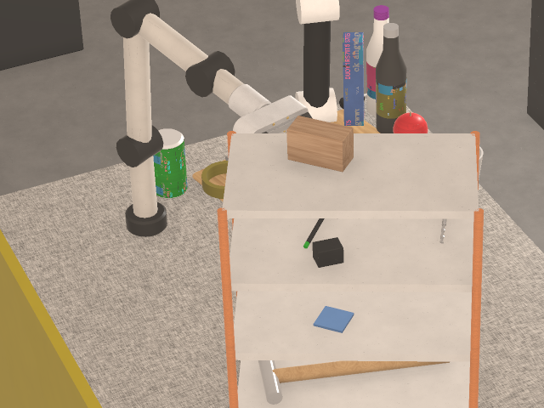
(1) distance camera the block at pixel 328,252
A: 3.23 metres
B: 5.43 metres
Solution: A
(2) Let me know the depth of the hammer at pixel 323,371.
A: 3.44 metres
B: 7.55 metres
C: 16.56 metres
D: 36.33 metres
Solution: A
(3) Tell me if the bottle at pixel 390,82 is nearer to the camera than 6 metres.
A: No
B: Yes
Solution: B
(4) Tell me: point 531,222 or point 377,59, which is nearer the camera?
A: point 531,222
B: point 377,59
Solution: B
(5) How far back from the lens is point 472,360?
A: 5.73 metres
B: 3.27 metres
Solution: B
